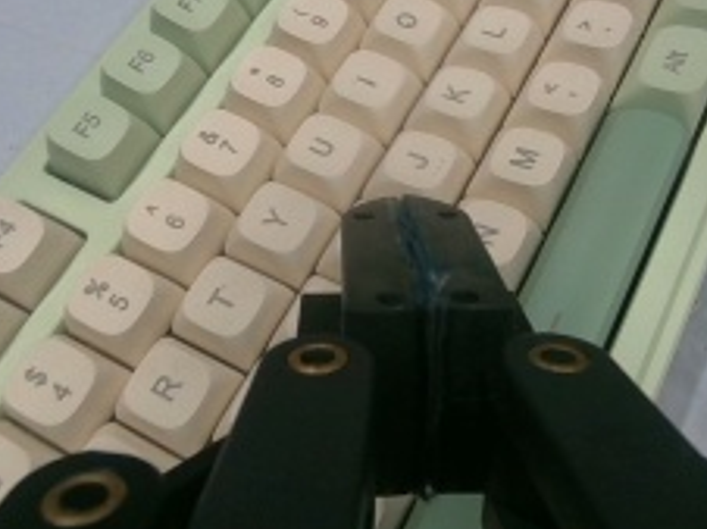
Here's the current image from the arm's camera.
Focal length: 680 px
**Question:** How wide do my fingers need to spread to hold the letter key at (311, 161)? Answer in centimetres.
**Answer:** 1.6

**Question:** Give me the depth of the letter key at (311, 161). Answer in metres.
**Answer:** 0.137

